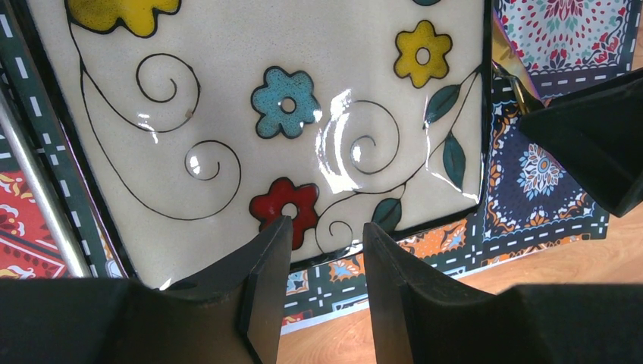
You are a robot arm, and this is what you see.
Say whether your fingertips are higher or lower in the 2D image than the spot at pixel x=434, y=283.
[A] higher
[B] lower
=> [A] higher
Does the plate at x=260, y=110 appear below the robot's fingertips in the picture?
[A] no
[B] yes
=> [A] no
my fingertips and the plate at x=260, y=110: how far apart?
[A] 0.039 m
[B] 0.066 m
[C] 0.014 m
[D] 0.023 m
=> [B] 0.066 m
